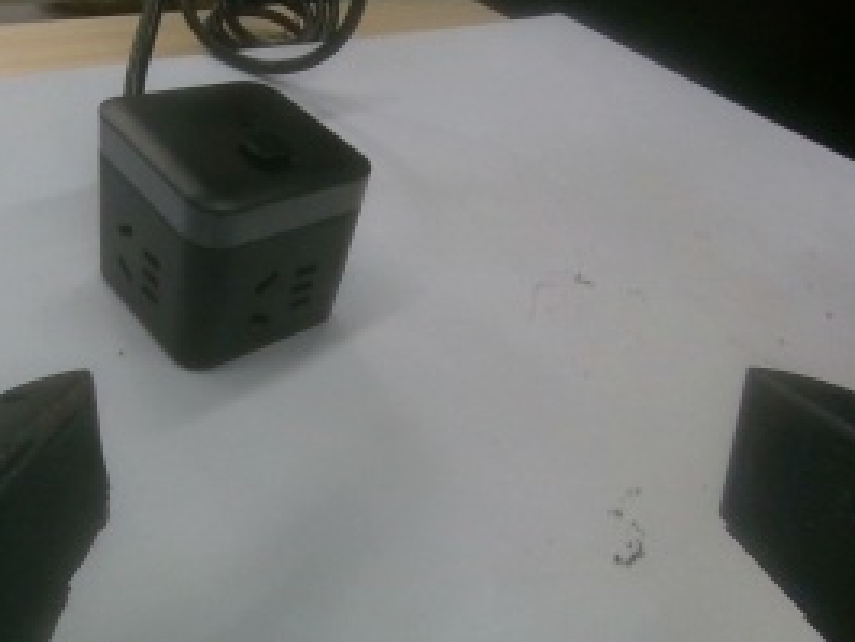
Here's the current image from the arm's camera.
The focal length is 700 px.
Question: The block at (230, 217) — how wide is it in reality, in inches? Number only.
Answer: 2.9

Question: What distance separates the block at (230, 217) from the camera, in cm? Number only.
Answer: 17.0

